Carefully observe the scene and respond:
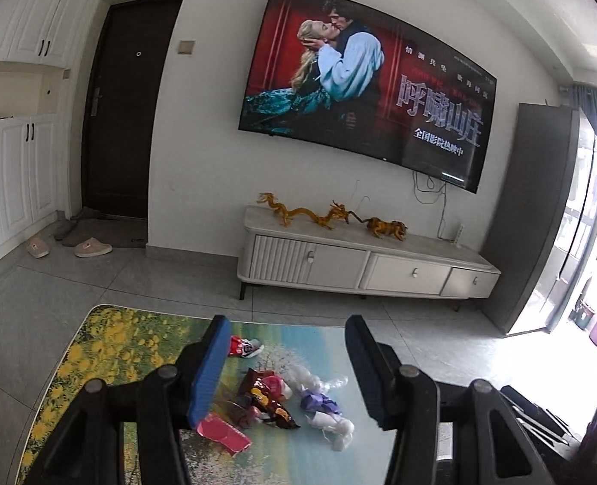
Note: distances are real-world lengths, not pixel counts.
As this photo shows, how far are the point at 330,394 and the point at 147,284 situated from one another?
1203 mm

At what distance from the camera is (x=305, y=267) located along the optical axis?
4.215ft

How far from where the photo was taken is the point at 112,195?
5.974ft

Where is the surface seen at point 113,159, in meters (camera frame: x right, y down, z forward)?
(-1.524, -0.709, 1.709)

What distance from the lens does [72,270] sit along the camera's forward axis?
1.112 m

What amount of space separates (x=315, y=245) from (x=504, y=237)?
155.6cm

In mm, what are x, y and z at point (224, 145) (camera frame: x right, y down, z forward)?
(-381, -505, 1266)

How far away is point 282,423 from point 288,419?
0.033 feet

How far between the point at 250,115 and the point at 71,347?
3.859 ft

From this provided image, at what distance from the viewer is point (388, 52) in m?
1.089

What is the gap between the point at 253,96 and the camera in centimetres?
111.6

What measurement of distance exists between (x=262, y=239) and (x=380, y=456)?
1014mm

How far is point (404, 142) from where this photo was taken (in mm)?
1307

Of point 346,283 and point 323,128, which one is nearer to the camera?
point 323,128

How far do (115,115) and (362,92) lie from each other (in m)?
1.867

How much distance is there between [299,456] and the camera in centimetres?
27.3

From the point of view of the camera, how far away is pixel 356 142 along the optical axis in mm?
1280

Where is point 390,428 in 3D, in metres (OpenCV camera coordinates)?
(0.030, 0.058, 0.064)

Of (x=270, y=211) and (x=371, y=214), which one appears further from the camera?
(x=371, y=214)

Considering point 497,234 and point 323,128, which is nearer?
point 323,128

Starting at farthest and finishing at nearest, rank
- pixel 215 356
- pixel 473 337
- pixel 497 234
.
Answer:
pixel 497 234 > pixel 473 337 > pixel 215 356

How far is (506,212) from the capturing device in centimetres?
157.8

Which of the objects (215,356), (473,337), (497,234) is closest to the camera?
(215,356)
